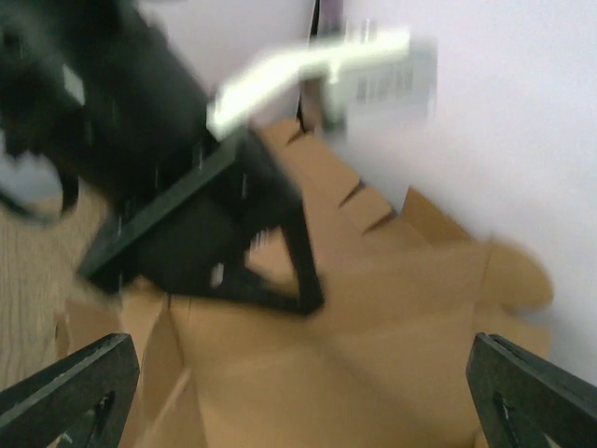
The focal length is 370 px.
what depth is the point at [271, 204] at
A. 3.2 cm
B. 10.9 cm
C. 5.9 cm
B
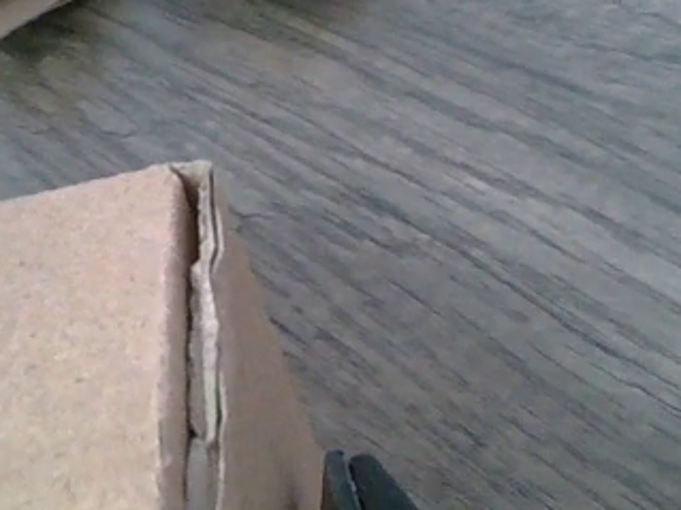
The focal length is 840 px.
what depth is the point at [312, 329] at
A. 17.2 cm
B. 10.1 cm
A
